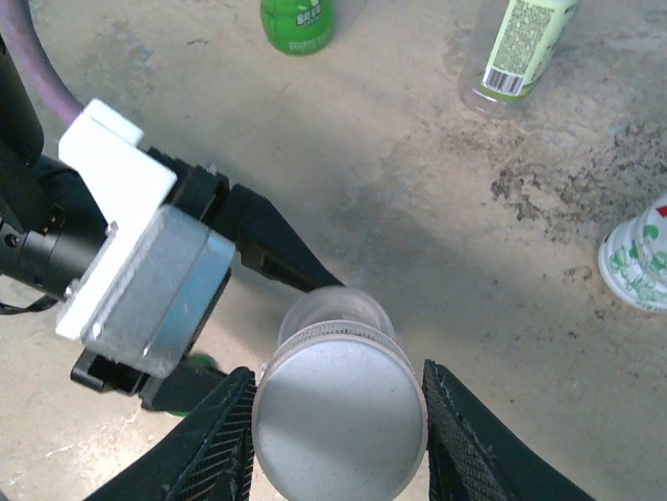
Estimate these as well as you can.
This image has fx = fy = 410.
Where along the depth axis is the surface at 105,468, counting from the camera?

~0.266 m.

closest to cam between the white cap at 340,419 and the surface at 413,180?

The white cap at 340,419.

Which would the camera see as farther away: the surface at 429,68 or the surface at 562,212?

The surface at 429,68.

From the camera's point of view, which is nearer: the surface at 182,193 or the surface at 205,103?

The surface at 182,193.

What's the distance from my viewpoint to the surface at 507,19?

~0.272 m.

